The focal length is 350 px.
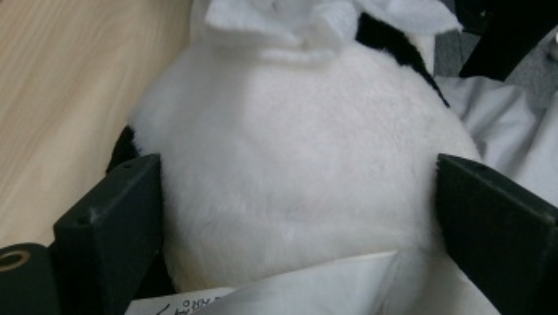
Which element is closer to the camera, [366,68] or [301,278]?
[301,278]

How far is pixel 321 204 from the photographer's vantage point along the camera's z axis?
0.288ft

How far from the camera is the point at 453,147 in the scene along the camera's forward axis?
10.6cm

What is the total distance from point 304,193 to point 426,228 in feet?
0.112

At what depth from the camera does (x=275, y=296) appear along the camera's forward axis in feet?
0.257

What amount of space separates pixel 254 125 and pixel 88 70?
0.180m

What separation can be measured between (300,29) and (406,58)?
5.1cm

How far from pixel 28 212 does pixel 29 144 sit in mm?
43

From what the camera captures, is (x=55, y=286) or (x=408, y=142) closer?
(x=55, y=286)

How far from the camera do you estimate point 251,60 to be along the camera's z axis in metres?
0.101

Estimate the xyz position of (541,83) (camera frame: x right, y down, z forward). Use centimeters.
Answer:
(87.0, -24.8, 118.1)

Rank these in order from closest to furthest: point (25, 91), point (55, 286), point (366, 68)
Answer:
point (55, 286)
point (366, 68)
point (25, 91)

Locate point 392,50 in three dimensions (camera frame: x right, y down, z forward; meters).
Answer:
(0.041, -0.038, 0.126)

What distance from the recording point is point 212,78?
0.120 m

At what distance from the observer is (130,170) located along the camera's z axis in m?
0.087

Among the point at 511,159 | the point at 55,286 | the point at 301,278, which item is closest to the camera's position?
the point at 55,286

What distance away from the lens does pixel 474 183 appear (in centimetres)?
8.3

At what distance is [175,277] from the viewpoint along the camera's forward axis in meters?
0.097

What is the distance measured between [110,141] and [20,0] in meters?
0.137

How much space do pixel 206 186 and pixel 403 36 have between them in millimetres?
101

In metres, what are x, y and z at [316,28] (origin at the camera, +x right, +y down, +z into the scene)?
(0.010, -0.036, 0.098)

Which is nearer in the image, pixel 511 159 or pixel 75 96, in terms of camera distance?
pixel 75 96

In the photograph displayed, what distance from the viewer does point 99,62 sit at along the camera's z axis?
23.9 centimetres
